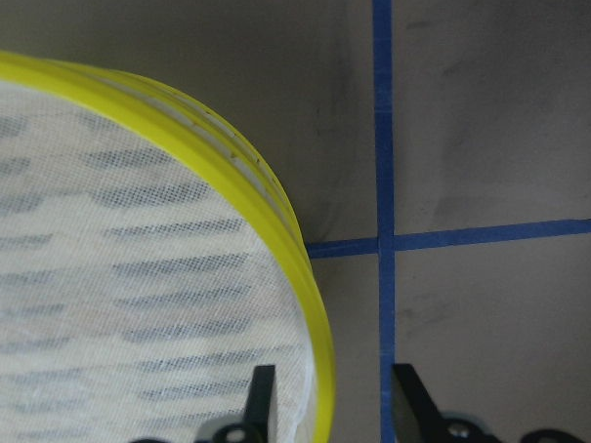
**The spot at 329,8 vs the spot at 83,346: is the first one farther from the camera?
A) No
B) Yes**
B

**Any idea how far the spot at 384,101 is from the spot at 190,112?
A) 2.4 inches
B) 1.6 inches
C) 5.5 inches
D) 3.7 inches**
C

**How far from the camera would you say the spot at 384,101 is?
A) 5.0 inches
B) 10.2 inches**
B

